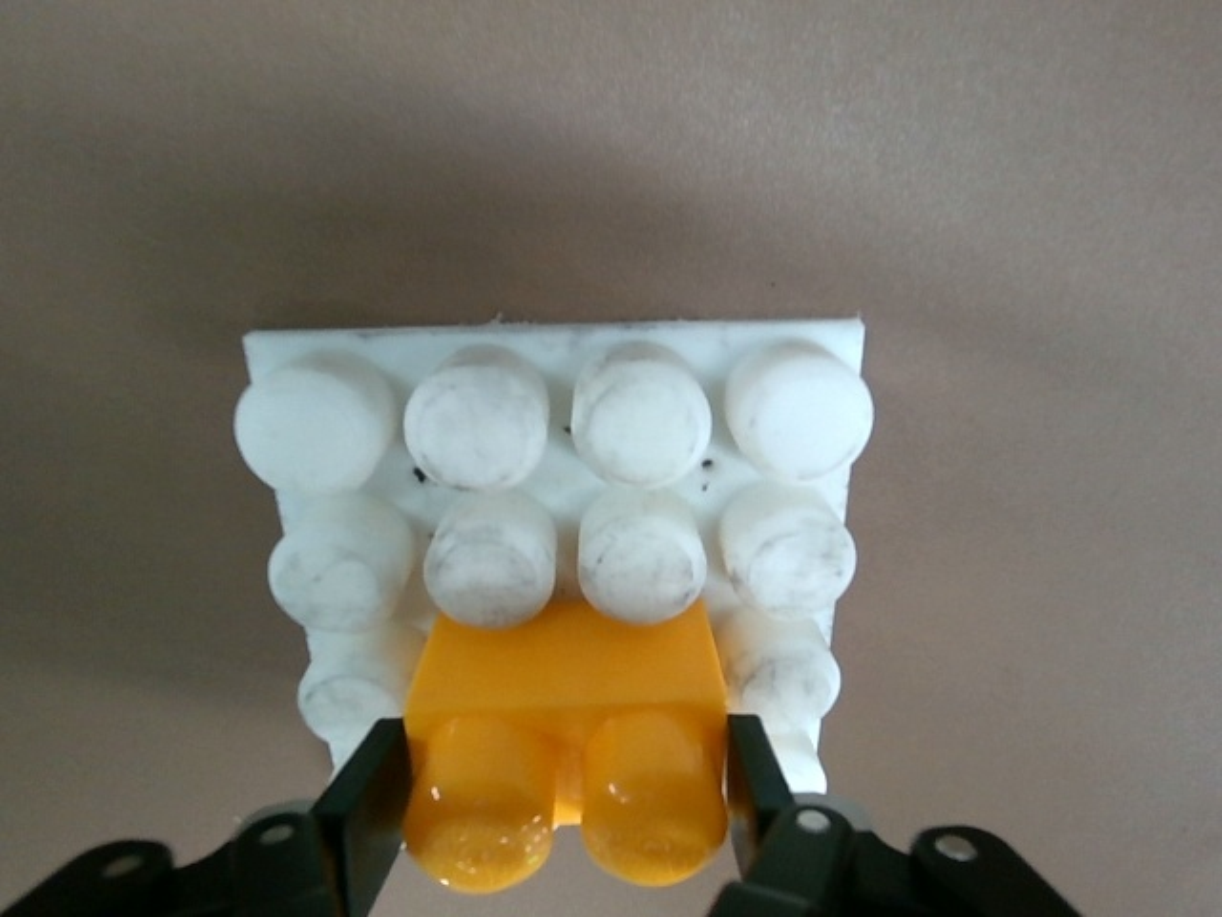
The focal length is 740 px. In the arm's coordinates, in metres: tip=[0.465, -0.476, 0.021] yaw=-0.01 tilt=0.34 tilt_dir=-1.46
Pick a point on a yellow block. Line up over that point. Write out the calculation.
Yellow block: at (568, 736)
Where the gripper would land: (570, 746)
Gap right in the picture ≈ 0.001 m
Gap up in the picture ≈ 0.017 m
Picture right, in the arm's axes = (cos(yaw), sin(yaw)) = (cos(-0.01), sin(-0.01)) = (1.000, -0.010)
Picture up, in the arm's axes = (-sin(yaw), cos(yaw)) = (0.010, 1.000)
Move = gap right · picture right + gap up · picture up = 0.001 · (1.000, -0.010) + 0.017 · (0.010, 1.000) = (0.001, 0.017) m
Target = tip + move = (0.465, -0.476) + (0.001, 0.017) = (0.466, -0.459) m
Distance to move = √(0.001² + 0.017²) = 0.017 m
Lined up to begin with (within 0.02 m)? 0.017 < 0.02, so yes
